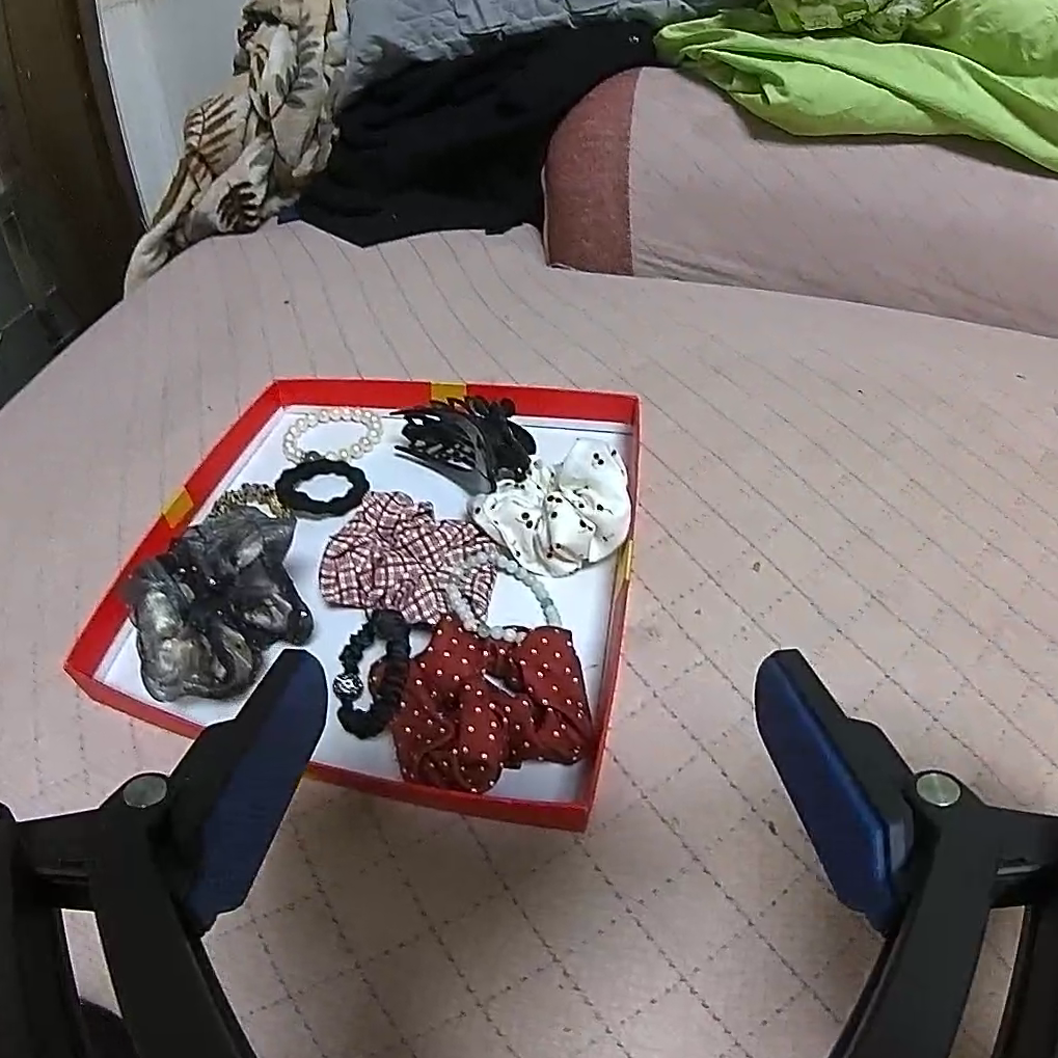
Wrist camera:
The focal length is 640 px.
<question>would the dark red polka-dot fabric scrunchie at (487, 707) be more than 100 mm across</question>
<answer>no</answer>
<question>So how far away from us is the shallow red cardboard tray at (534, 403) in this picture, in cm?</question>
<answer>41.8 cm</answer>
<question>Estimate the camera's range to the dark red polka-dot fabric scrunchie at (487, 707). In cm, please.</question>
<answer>22.8 cm</answer>
